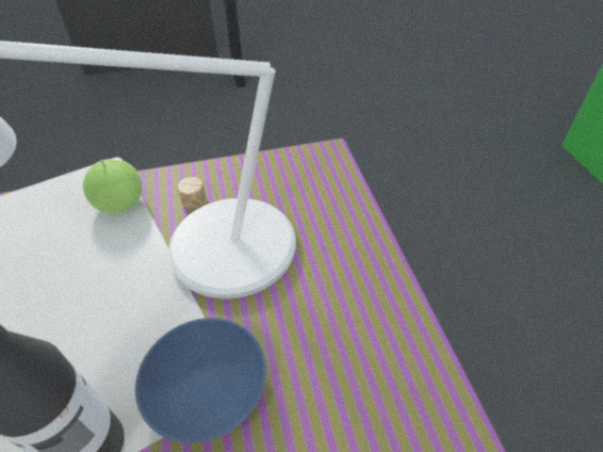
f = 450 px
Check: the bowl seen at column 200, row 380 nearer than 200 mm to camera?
nope
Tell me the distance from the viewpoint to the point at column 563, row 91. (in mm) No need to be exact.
2263 mm
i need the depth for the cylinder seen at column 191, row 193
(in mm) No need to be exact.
585 mm
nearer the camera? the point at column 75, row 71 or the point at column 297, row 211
the point at column 297, row 211
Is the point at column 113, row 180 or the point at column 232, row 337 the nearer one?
the point at column 232, row 337
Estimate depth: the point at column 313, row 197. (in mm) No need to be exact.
621 mm
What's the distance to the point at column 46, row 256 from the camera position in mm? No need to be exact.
554 mm
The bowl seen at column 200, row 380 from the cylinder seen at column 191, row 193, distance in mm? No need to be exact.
247 mm
